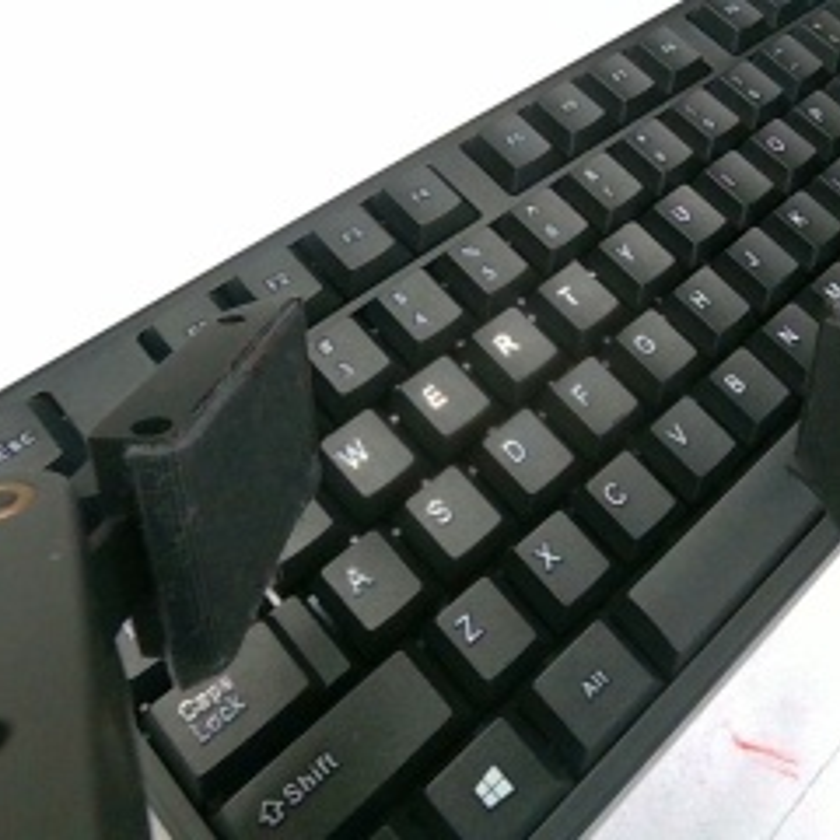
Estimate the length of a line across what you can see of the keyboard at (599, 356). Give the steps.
Real size ≈ 13.0 cm
Opposite edges: (465, 125), (758, 630)
Size in pixels = √((758 - 465)² + (630 - 125)²) = 584 px
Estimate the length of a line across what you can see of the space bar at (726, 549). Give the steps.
Real size ≈ 1.6 cm
Opposite edges: (696, 521), (757, 579)
Size in pixels = √((757 - 696)² + (579 - 521)²) = 84 px
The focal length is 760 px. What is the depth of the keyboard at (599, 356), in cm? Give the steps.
Depth = focal length · real size / size in pixels = 760 · 13.0 / 584 = 16.9 cm
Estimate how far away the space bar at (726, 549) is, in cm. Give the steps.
Depth = focal length · real size / size in pixels = 760 · 1.6 / 84 = 14.5 cm
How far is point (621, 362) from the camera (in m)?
0.16
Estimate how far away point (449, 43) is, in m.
0.22
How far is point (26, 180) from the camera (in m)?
0.18
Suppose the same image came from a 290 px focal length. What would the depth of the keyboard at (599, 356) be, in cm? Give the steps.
Depth = focal length · real size / size in pixels = 290 · 13.0 / 584 = 6.5 cm
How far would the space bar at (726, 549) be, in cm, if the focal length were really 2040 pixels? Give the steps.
Depth = focal length · real size / size in pixels = 2040 · 1.6 / 84 = 38.9 cm
